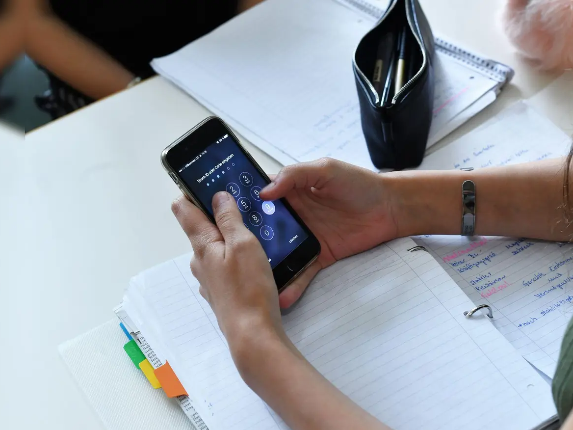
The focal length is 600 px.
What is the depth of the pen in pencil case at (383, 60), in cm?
79.8
